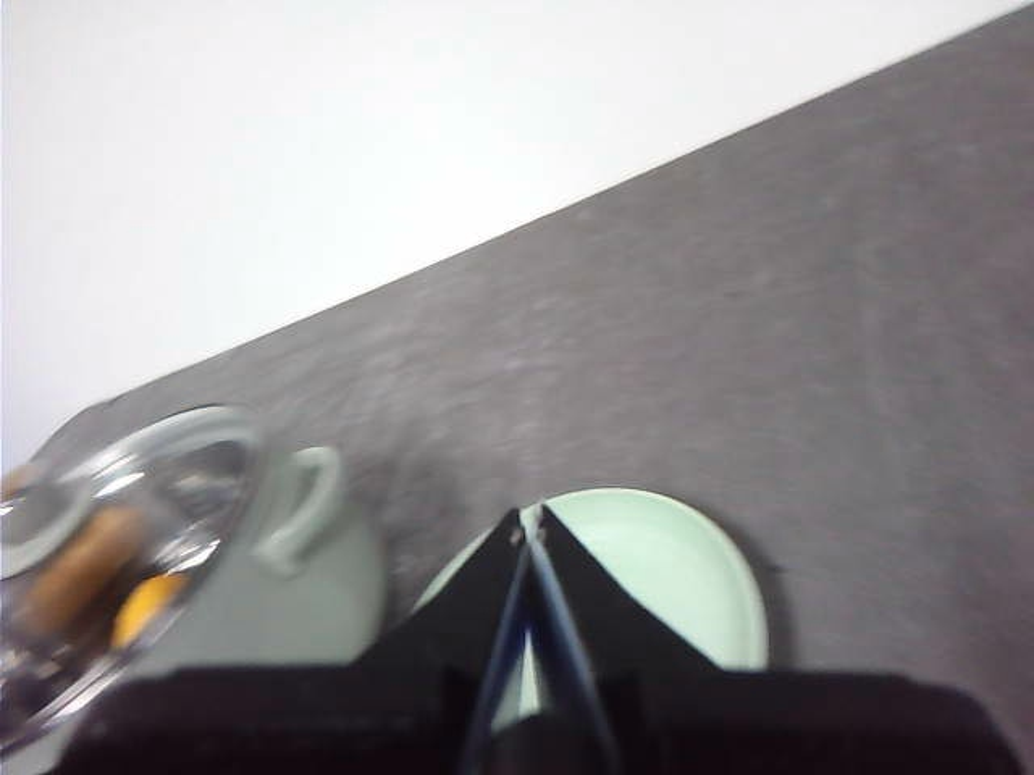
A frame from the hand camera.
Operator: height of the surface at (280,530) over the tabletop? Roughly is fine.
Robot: 12 cm
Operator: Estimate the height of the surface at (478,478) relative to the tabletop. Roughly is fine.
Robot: 0 cm
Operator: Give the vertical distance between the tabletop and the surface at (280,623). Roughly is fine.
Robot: 9 cm
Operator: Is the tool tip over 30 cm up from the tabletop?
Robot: no
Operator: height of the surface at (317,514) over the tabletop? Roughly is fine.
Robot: 12 cm
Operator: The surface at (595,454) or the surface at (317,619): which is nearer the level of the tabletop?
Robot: the surface at (595,454)
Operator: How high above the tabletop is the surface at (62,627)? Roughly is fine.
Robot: 10 cm
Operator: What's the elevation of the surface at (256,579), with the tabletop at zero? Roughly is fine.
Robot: 11 cm
